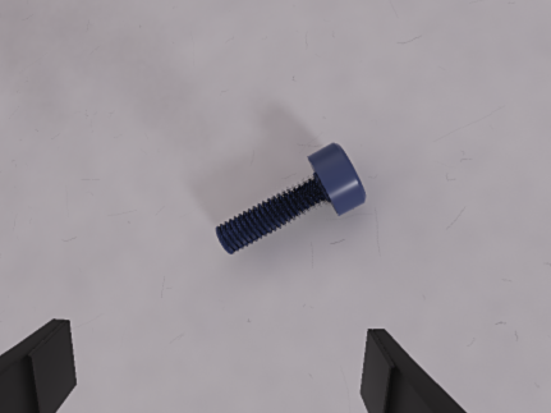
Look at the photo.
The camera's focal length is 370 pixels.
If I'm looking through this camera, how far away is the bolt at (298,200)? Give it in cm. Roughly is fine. The estimated depth of the bolt at (298,200) from the camera is 21 cm.
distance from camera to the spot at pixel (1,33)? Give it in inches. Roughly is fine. The spot at pixel (1,33) sits 16 in from the camera.
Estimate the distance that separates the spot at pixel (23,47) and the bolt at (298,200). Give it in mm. The segment joining the spot at pixel (23,47) and the bolt at (298,200) has a length of 368 mm.
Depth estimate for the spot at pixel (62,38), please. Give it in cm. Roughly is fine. Looking through the camera, the spot at pixel (62,38) is about 37 cm away.
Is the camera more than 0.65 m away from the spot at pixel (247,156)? no
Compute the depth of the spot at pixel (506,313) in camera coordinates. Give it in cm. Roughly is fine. Measured from the camera, the spot at pixel (506,313) is 18 cm away.
